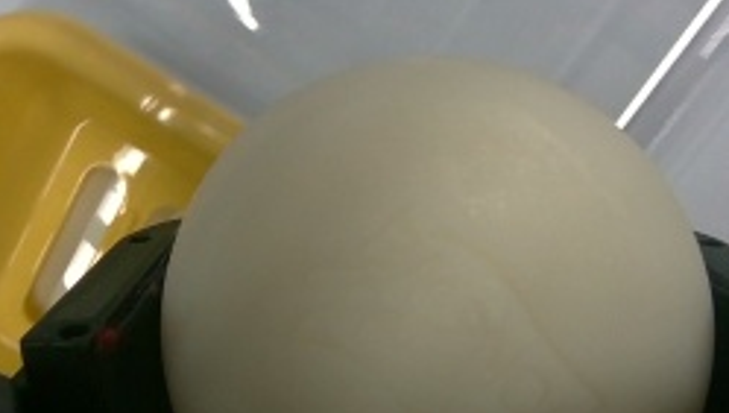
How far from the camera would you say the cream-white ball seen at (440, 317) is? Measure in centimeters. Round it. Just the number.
6
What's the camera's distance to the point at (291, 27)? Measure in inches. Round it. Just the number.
6
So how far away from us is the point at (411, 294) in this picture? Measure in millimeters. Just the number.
63
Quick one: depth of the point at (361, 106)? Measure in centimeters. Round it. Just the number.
7
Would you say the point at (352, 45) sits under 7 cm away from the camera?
no
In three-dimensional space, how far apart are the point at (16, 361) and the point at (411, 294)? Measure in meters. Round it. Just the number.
0.13
